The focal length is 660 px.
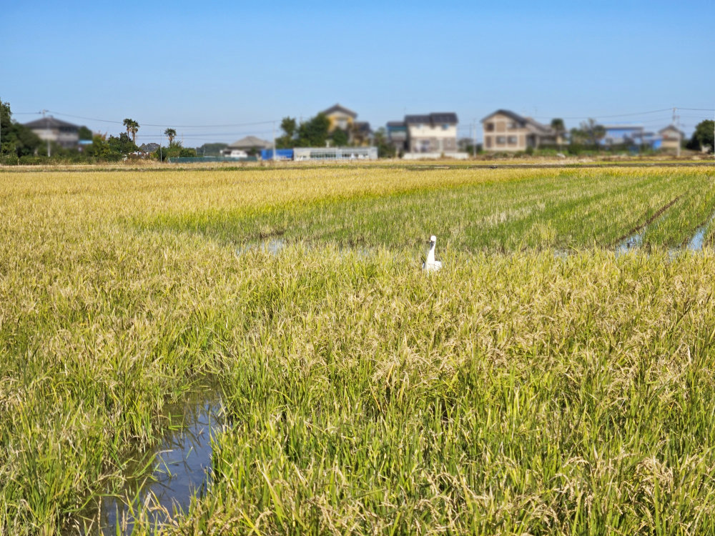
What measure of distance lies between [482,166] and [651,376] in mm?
41686

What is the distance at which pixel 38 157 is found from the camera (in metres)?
39.8

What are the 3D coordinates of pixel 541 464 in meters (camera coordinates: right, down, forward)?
(0.68, 0.73, 2.44)

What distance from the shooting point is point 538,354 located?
3.85 metres

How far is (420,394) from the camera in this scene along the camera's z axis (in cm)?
329

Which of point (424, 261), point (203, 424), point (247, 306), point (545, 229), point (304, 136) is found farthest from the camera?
point (304, 136)

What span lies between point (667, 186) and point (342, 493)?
20746 mm

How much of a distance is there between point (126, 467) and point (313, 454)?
1079mm

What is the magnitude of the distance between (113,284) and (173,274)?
2.29 feet

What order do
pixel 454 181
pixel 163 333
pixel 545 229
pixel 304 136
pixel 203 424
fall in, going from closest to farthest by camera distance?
pixel 203 424, pixel 163 333, pixel 545 229, pixel 454 181, pixel 304 136

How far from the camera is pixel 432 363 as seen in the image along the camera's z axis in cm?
345

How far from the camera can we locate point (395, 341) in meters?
4.04

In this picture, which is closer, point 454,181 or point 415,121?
point 454,181

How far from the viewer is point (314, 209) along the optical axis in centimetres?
1430

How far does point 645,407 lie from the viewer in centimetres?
298

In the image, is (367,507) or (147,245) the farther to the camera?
(147,245)

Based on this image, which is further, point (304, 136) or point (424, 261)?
point (304, 136)

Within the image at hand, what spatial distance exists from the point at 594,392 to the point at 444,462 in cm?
106

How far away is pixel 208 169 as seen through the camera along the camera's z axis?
3831cm

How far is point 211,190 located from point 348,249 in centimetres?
1051

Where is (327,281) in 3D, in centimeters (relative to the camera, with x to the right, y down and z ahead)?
(-28, 13, 603)

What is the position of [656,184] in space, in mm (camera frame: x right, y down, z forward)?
(9745, -2719, 21531)

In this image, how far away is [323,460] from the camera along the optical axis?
2379 mm
